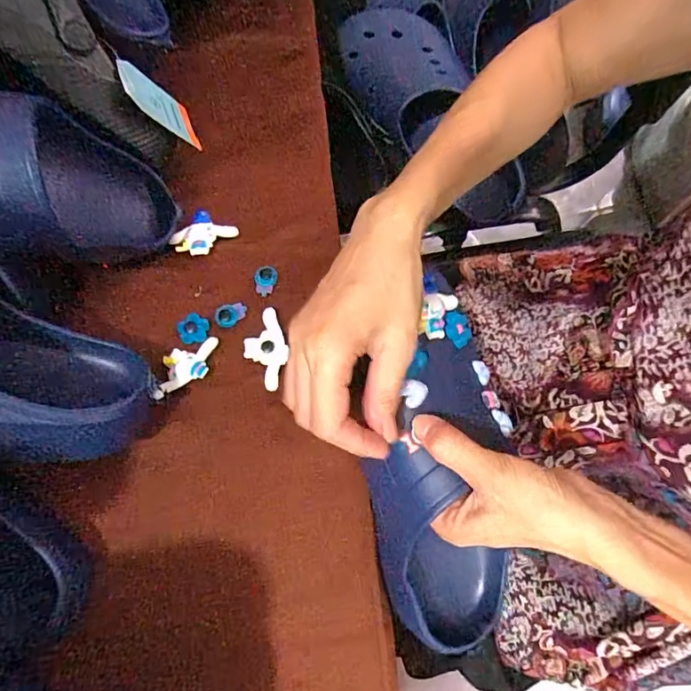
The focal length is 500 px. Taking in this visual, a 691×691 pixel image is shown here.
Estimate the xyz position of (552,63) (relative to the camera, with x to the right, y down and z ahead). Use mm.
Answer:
(133, -181, 318)

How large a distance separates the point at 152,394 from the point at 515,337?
1.075 feet

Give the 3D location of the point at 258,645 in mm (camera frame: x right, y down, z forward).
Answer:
(-62, 211, 350)

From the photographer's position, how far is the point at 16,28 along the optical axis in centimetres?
33.5

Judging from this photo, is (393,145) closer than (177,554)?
No

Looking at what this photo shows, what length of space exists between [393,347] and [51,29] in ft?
1.083

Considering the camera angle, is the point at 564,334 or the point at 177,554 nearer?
the point at 177,554

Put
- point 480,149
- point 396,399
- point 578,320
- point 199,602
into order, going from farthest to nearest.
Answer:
1. point 578,320
2. point 199,602
3. point 480,149
4. point 396,399

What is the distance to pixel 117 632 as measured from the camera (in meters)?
0.337

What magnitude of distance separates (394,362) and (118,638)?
268 millimetres

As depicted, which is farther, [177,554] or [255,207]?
[255,207]

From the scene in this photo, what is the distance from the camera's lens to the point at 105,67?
0.369m

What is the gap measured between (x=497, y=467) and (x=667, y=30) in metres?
0.265

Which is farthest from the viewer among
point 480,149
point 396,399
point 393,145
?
point 393,145

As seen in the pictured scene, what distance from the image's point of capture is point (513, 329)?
47.5cm

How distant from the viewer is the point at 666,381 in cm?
30.4

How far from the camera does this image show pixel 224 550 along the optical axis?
37.7cm

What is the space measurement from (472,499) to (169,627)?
9.10 inches

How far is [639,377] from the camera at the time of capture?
0.324 meters

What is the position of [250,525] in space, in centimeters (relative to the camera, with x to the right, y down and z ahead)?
(-7.4, 13.9, 38.5)

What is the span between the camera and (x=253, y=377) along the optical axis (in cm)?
40.4

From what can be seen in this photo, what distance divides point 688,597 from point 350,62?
1.956ft

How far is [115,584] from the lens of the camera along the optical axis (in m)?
0.351
